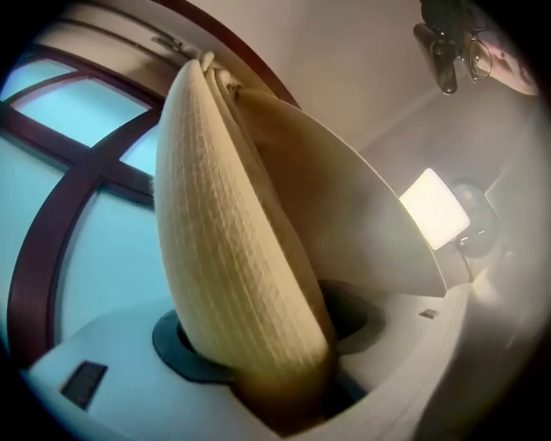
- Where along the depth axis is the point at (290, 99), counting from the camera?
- I'd say 20.1 in.
